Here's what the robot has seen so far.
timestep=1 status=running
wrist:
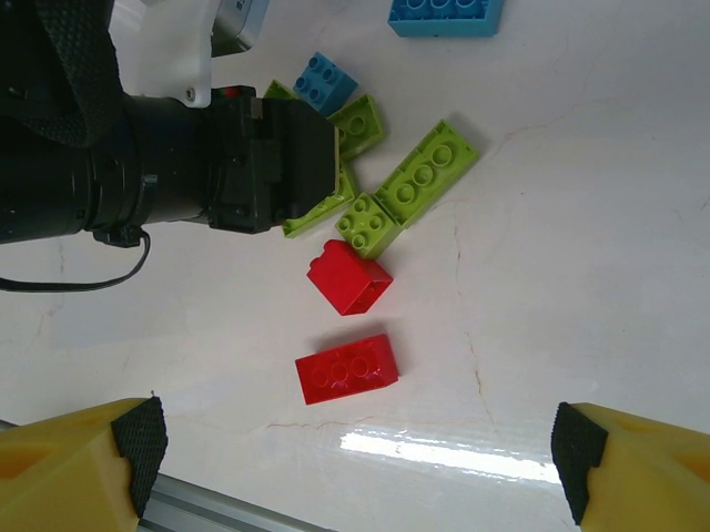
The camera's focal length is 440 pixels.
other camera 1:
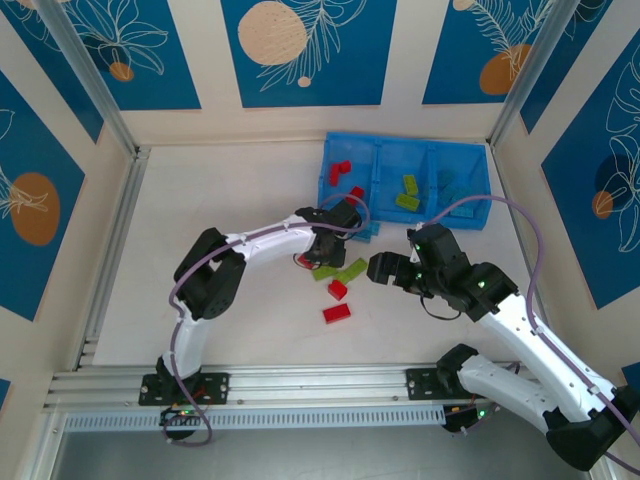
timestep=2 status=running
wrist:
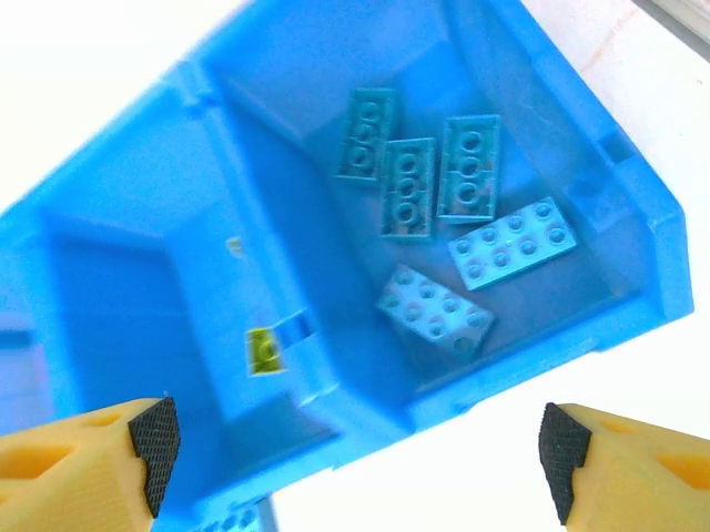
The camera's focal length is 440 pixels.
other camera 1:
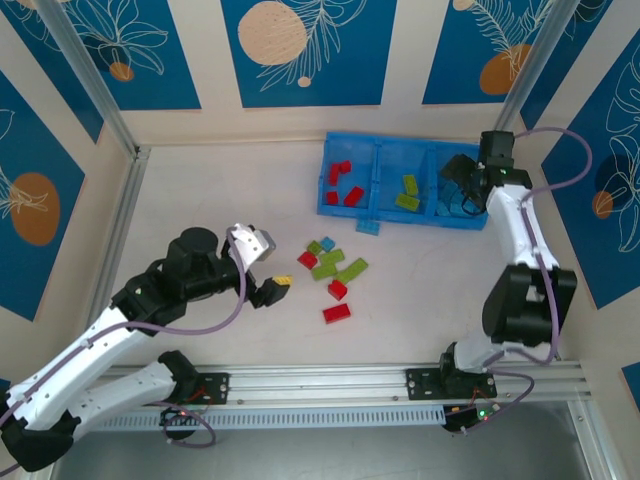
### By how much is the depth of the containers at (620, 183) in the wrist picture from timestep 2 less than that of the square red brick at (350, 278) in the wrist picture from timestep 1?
4.5 inches.

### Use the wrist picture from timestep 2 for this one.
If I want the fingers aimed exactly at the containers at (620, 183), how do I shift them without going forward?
Right: 3.8 inches / up: 1.1 inches.

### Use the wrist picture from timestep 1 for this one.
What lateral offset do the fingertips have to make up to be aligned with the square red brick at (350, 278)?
Left: 0.2 inches.

